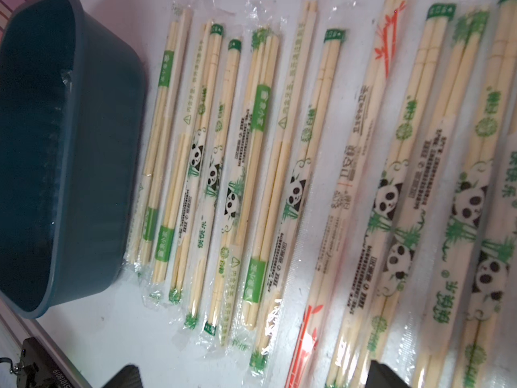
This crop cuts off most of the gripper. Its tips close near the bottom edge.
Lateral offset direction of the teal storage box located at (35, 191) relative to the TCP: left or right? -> Left.
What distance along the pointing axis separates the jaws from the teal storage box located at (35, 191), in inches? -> Around 9.1 in.
